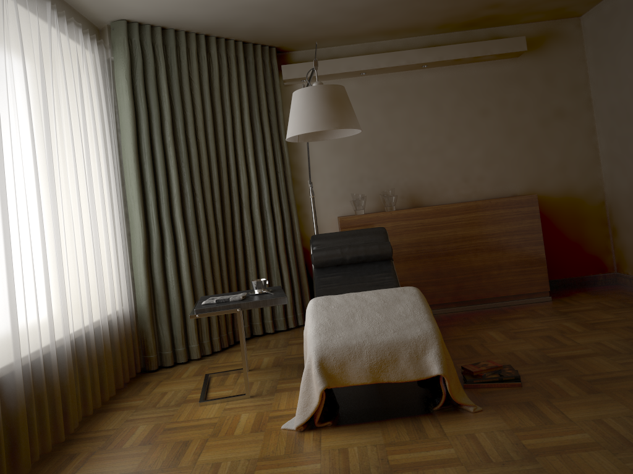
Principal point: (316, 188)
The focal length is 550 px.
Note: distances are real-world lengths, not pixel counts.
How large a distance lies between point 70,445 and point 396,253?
109 inches

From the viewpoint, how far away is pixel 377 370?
243 centimetres

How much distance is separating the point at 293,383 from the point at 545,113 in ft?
11.3

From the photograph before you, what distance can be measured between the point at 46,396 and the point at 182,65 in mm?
2537

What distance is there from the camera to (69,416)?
2.67 meters

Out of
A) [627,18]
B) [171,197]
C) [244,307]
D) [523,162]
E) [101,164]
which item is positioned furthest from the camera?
[523,162]

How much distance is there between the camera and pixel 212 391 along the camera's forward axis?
3188mm

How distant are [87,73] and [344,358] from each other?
2.36 metres

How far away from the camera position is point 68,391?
268cm

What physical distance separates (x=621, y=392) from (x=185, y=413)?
2.12 metres

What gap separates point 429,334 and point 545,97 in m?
3.37

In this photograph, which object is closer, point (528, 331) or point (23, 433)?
point (23, 433)

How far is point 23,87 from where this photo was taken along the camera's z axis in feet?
8.67

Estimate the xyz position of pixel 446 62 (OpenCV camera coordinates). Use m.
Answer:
(1.17, -1.13, 4.93)

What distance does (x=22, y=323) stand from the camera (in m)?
2.40

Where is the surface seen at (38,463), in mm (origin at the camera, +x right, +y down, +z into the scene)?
(-1247, 1238, 2451)

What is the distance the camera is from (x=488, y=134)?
504 centimetres

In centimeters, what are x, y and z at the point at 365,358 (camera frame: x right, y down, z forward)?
(22, 77, 245)

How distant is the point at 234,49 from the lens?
453 cm

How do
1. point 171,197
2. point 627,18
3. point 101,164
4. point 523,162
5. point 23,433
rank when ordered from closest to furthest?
1. point 23,433
2. point 101,164
3. point 171,197
4. point 627,18
5. point 523,162

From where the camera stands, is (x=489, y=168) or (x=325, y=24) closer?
(x=325, y=24)

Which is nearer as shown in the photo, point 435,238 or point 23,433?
point 23,433

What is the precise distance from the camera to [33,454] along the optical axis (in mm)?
2371
